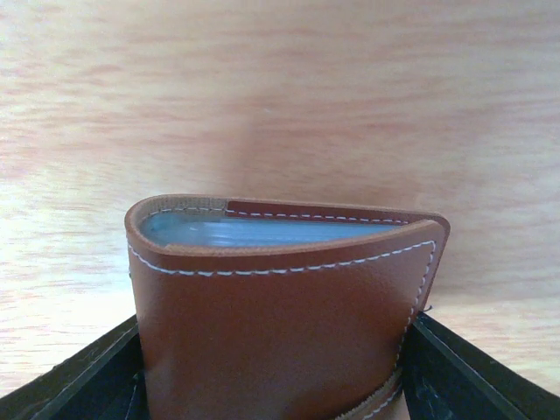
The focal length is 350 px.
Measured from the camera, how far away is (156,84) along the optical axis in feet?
0.32

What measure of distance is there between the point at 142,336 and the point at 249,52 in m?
0.08

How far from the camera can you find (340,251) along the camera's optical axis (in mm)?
64

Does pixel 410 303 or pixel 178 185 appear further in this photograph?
pixel 178 185

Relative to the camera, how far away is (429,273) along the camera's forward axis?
8.1 cm

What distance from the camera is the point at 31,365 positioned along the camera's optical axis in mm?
127

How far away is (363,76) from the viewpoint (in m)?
0.09

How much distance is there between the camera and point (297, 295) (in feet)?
0.21

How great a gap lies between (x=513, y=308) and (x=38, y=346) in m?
0.17

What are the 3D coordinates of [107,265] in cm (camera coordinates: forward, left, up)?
(11.4, 5.7, -1.9)

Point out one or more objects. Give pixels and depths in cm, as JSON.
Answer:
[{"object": "brown leather bifold card holder", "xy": [280, 332], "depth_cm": 6.5}]

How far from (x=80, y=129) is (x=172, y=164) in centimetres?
3.0

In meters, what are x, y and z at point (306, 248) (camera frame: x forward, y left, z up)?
(0.062, -0.005, -0.007)

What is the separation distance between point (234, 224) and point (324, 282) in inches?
1.04

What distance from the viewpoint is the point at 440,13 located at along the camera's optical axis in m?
0.09

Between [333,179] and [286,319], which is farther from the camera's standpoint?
[333,179]

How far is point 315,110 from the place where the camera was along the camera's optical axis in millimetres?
97
